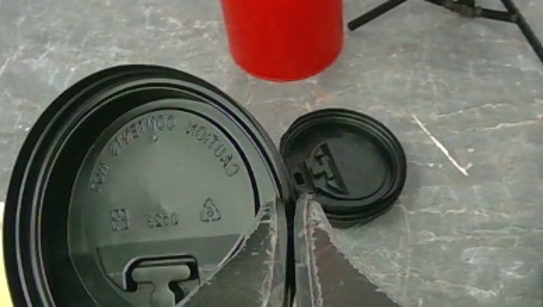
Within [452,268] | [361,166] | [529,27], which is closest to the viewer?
[452,268]

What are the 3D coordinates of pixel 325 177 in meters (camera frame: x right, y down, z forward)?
(0.040, 0.017, 0.438)

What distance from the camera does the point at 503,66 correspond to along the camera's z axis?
515 millimetres

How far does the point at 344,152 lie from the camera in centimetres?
45.6

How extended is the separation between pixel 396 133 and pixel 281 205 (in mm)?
359

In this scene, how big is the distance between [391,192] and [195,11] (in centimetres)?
28.6

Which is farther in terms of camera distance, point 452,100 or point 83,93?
point 452,100

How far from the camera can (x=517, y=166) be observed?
455 mm

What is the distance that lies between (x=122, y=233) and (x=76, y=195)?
1.9 centimetres

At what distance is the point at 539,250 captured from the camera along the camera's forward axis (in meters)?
0.41

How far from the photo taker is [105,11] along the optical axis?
1.982 feet

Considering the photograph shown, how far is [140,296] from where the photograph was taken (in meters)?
0.18

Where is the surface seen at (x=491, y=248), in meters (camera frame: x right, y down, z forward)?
(0.155, 0.067, 0.419)

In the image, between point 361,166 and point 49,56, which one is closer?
point 361,166

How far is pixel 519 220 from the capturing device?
0.43 meters

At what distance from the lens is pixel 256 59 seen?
51.6cm

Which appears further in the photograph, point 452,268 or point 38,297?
point 452,268

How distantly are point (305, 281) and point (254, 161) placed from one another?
70mm

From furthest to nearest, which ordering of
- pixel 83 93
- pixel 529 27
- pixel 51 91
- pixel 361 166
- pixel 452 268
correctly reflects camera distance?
pixel 51 91 → pixel 529 27 → pixel 361 166 → pixel 452 268 → pixel 83 93

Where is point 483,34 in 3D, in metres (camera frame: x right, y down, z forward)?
(0.193, -0.108, 0.539)

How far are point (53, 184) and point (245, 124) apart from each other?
62 mm

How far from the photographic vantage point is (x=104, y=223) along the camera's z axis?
18.2cm

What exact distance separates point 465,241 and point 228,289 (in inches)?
14.37
